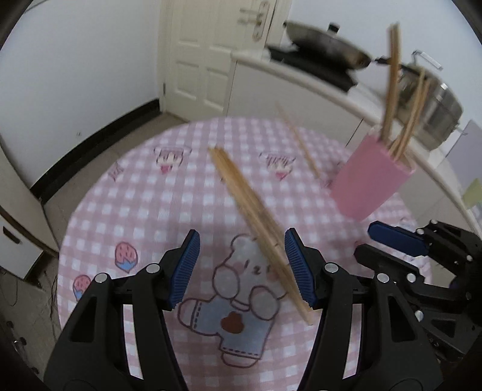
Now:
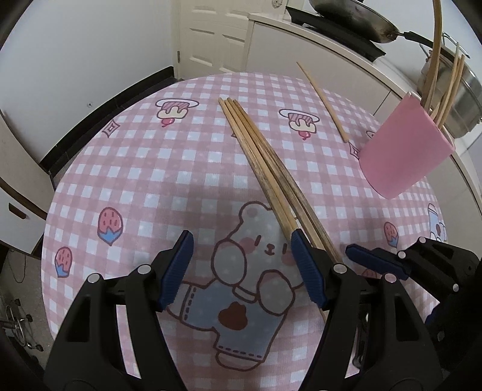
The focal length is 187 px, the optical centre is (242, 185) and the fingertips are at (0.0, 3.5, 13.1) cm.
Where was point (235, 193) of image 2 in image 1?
[226, 228]
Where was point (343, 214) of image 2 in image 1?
[315, 239]
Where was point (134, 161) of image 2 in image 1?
[142, 203]
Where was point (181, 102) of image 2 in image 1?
[176, 149]
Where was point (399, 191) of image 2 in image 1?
[367, 213]
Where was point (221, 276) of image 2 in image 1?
[220, 292]
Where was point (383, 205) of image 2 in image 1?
[353, 227]
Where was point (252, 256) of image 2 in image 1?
[243, 276]
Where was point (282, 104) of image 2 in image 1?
[262, 148]
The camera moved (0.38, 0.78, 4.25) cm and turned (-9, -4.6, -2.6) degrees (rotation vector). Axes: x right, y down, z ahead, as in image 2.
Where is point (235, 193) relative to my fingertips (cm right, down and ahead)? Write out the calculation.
Match in image 1: (226, 228)
Lens distortion: small
Corrected for the turn = (226, 228) rotated by (9, 4.6, 2.6) degrees = (240, 197)
Shift in x = 240 − 235 = 5 px, too small to triangulate
Depth by eye ≈ 15.2 cm
Right of the camera = (x − centre x) × depth ÷ focal length = (235 − 242) × 15.2 ÷ 187 = -0.6 cm
Down from the camera = (y − centre y) × depth ÷ focal length = (193 − 185) × 15.2 ÷ 187 = 0.7 cm
From the fingertips = (right, down, depth) − fingertips = (-0.6, 0.7, 15.2) − (0.0, 3.5, 13.1) = (-0.6, -2.8, 2.1) cm
Is that point where the fingertips would close? no
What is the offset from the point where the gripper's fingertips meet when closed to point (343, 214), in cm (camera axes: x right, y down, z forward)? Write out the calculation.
Match in image 1: (315, 239)
Lens distortion: too large to triangulate
Depth by eye ≈ 15.6 cm
Right of the camera ≈ 9.5 cm
Down from the camera ≈ 2.7 cm
From the fingertips = (right, down, depth) − fingertips = (9.5, 2.7, 15.6) − (0.0, 3.5, 13.1) = (9.5, -0.8, 2.5) cm
Is that point where the fingertips would close? no
